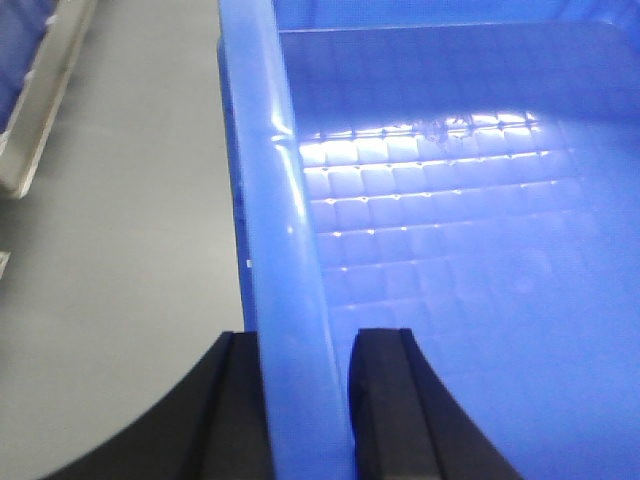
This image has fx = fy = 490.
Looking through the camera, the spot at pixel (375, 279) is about 282 millimeters away.
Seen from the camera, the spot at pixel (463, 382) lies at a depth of 276 millimeters.
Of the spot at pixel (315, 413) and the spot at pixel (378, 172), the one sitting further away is the spot at pixel (378, 172).
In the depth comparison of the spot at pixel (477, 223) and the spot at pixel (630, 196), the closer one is the spot at pixel (477, 223).
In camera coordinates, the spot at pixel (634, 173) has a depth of 321 millimeters.
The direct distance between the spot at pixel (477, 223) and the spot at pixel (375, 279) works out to 65 millimeters.
